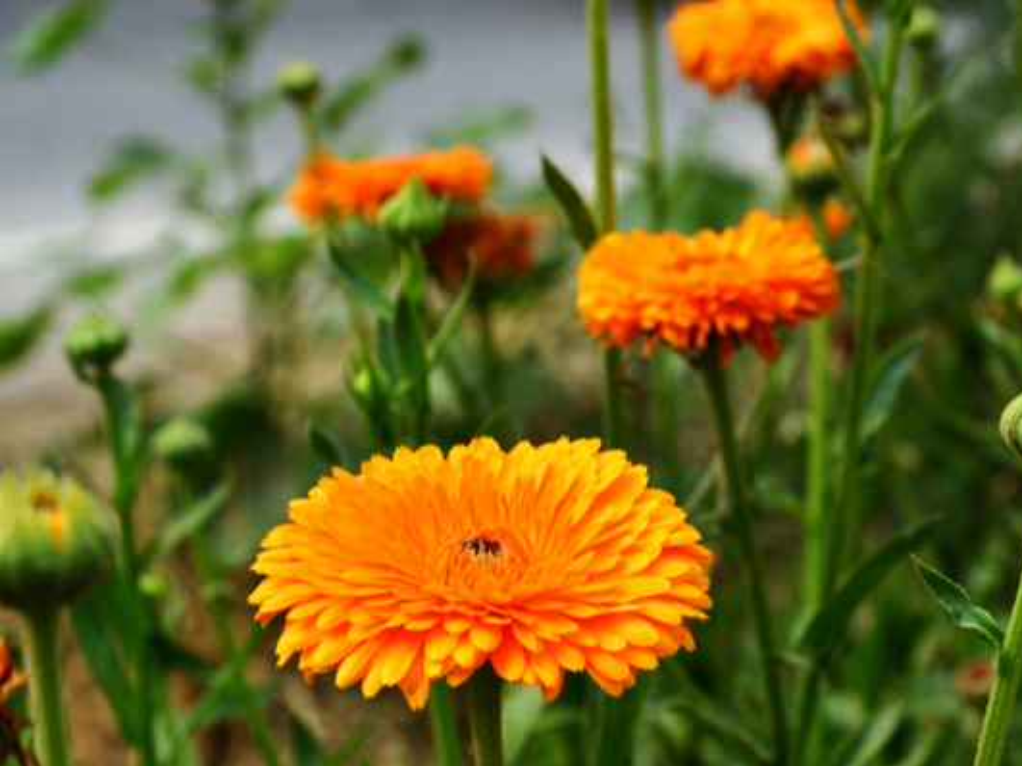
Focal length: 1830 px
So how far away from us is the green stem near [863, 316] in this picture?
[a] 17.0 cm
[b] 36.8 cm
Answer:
b
